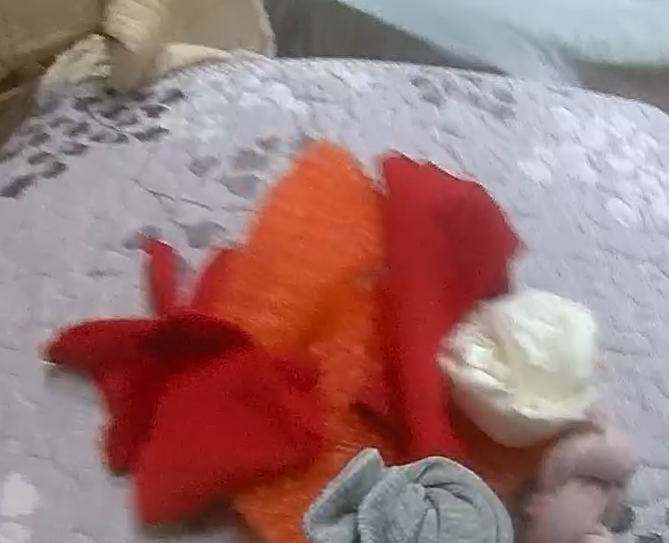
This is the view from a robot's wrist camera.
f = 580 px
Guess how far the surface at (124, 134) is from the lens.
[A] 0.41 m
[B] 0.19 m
A
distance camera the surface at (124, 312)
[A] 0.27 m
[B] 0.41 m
A
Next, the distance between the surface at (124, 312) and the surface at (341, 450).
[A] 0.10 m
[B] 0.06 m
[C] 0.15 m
C
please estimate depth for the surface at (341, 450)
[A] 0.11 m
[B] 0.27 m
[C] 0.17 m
C
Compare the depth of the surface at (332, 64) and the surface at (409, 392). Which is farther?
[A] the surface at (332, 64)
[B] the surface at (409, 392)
A
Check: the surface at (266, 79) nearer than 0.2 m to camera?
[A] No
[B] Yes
A
